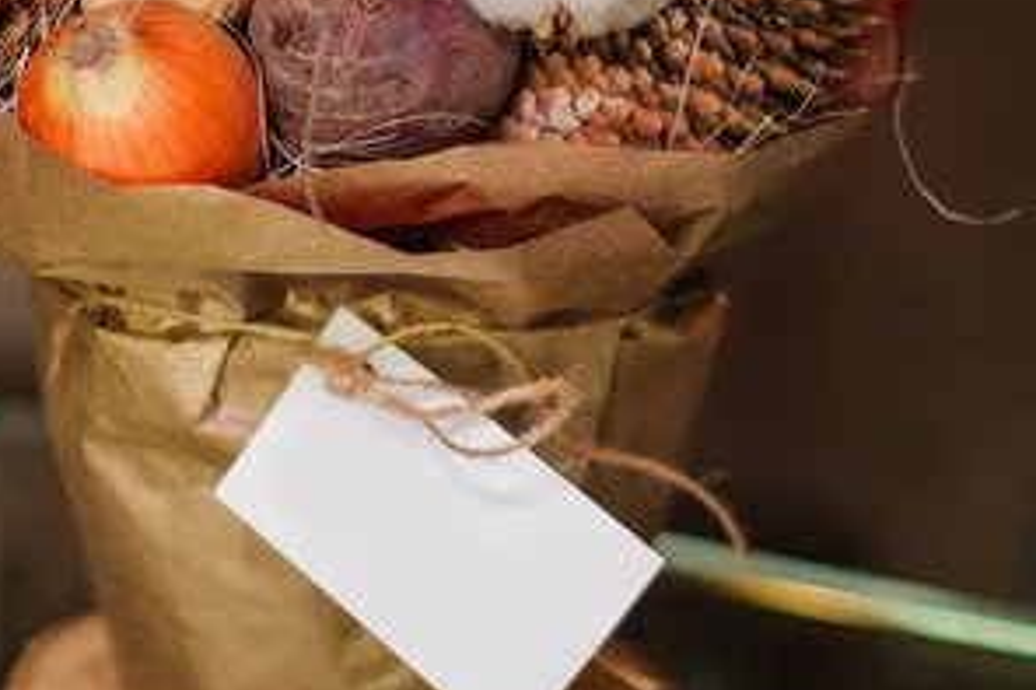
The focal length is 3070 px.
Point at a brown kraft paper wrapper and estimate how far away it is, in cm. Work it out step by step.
Pixel: (211, 387)
Edges: (78, 527), (848, 134)
Size in pixels = sqrt((848 - 78)**2 + (527 - 134)**2) = 864 px
True size ~ 22.2 cm
Distance from the camera = focal length * true size / size in pixels = 3070 * 22.2 / 864 = 78.9 cm
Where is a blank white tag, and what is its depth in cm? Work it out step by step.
Pixel: (439, 541)
Edges: (271, 411), (593, 656)
Size in pixels = sqrt((593 - 271)**2 + (656 - 411)**2) = 405 px
True size ~ 10.2 cm
Distance from the camera = focal length * true size / size in pixels = 3070 * 10.2 / 405 = 77.3 cm
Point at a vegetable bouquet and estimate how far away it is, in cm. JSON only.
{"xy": [351, 50], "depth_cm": 76.0}
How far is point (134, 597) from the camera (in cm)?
83.1
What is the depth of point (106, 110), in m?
0.75
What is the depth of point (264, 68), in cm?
77.4
